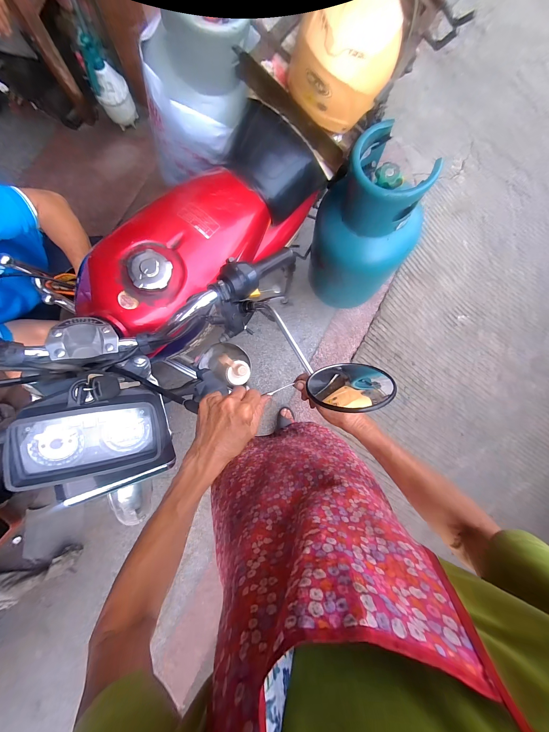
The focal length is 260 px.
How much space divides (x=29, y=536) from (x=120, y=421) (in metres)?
1.296

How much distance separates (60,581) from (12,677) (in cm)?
38.3

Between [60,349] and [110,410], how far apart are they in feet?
0.390

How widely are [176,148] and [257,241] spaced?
44.0 cm

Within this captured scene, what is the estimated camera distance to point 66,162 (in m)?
1.232

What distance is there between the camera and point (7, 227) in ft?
1.949

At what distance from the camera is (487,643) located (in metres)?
0.164

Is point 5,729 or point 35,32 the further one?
point 5,729

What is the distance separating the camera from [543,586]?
19.7 centimetres

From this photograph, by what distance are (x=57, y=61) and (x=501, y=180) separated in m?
2.161

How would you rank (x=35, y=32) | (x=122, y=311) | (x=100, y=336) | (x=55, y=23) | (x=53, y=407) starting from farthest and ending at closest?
(x=55, y=23) → (x=35, y=32) → (x=122, y=311) → (x=100, y=336) → (x=53, y=407)

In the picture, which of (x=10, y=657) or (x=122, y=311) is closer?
(x=122, y=311)

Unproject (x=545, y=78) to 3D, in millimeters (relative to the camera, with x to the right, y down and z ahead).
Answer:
(1471, -1559, 1386)

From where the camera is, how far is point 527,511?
57.33 inches

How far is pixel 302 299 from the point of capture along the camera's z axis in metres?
1.291

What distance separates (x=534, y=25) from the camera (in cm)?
136.5

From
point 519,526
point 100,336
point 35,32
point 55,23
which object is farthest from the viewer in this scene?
point 519,526

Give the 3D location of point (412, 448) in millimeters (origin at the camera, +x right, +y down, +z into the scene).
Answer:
(817, 488, 1509)

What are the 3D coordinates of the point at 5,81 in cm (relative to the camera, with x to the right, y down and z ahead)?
(-122.5, -129.7, 116.3)

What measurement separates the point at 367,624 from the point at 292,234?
834mm

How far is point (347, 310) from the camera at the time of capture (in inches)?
51.83

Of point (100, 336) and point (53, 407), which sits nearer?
point (53, 407)

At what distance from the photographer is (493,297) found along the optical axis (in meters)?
1.494
